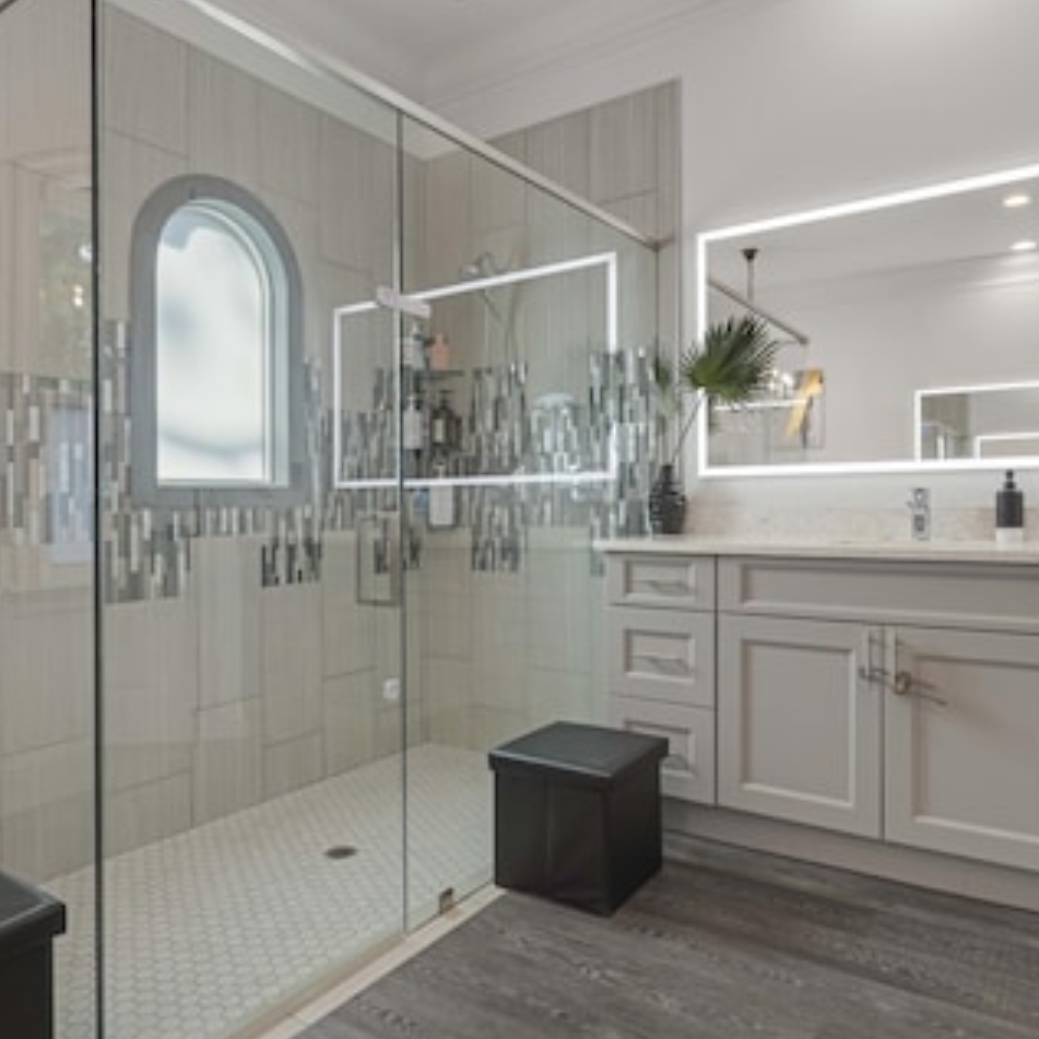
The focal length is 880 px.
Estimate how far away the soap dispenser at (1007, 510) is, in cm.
257.6
